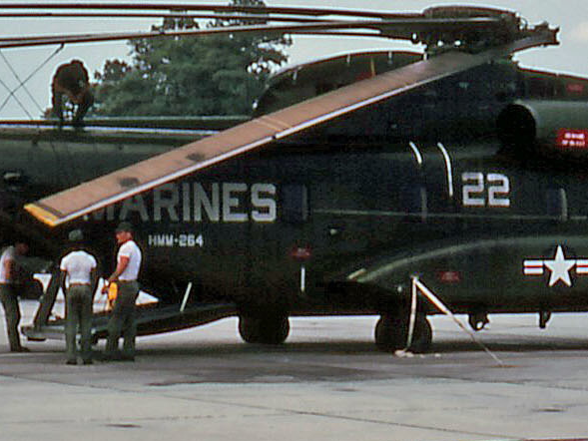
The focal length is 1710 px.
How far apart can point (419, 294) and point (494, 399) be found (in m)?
5.65

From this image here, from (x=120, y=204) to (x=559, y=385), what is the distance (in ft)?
19.3

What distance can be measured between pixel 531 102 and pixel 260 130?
3.93 metres

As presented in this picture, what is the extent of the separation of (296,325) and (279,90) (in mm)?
8065

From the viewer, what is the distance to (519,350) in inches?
902

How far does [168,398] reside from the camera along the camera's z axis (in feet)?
51.4

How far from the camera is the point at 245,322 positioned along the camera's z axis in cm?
2379

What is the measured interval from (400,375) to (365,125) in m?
4.56

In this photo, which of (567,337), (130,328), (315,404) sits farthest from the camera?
(567,337)

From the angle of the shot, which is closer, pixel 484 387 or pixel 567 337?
pixel 484 387

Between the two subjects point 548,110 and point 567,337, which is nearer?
point 548,110

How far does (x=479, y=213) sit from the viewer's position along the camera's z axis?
72.8 feet

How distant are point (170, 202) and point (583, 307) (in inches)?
225

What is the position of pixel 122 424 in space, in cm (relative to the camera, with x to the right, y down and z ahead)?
(-136, 161, 1357)

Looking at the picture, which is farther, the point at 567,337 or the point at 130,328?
the point at 567,337

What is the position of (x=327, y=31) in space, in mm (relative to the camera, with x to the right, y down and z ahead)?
(388, -2155, 19549)

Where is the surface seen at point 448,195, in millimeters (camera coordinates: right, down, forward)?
(1964, -329, 22092)

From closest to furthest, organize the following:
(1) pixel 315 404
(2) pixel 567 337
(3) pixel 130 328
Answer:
(1) pixel 315 404 < (3) pixel 130 328 < (2) pixel 567 337

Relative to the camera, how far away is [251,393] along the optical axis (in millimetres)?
16197

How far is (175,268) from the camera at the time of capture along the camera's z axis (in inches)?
825

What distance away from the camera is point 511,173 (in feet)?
73.4

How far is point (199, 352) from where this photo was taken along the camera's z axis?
2196 cm

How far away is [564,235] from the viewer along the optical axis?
22541mm
